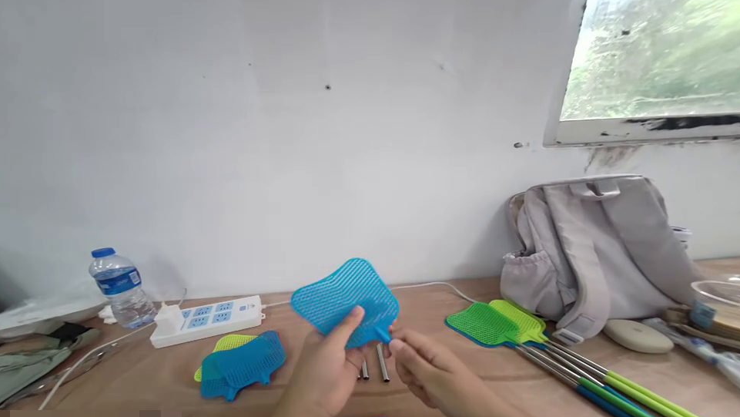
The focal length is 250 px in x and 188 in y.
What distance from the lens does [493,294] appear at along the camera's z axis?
1.888 ft

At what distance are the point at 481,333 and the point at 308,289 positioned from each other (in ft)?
1.262

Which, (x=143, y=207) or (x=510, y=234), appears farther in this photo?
(x=510, y=234)

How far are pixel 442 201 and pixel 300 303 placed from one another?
470mm

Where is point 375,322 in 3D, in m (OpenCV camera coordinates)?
(0.006, 0.163, 0.254)

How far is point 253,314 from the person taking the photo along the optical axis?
0.485 m

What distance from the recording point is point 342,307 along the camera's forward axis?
0.249m

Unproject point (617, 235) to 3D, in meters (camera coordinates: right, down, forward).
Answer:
(0.502, 0.077, 0.543)

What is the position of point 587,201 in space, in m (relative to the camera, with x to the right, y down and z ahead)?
(0.454, -0.017, 0.561)

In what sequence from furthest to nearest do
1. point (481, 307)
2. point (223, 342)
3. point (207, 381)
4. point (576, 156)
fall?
point (576, 156)
point (481, 307)
point (223, 342)
point (207, 381)

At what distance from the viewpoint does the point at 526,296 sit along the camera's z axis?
0.496 metres

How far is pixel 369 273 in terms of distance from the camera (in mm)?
281

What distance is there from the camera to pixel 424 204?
2.004 feet

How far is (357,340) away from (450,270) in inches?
18.22

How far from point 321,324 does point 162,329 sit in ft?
1.358

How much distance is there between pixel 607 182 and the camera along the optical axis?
1.772 feet

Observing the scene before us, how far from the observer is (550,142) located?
2.099ft

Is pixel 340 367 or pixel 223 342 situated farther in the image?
pixel 223 342

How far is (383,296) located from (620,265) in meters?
0.544

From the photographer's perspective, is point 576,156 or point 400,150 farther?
point 576,156

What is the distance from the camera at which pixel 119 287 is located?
17.55 inches

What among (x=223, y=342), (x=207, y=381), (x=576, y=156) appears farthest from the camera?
(x=576, y=156)

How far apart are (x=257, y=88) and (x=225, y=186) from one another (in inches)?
10.21
